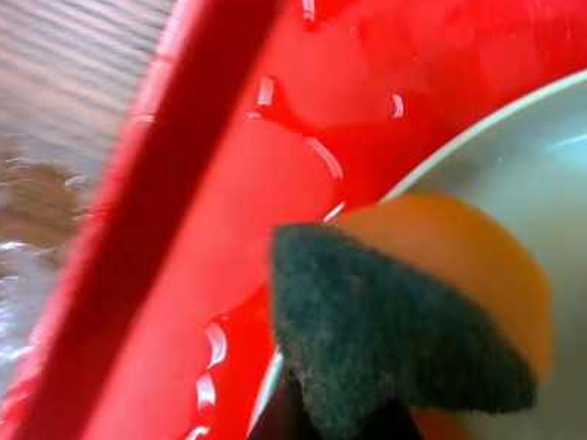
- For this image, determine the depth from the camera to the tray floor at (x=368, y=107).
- approximately 0.103 m
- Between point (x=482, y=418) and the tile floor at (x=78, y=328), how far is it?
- not visible
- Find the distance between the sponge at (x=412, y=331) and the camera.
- approximately 0.073 m
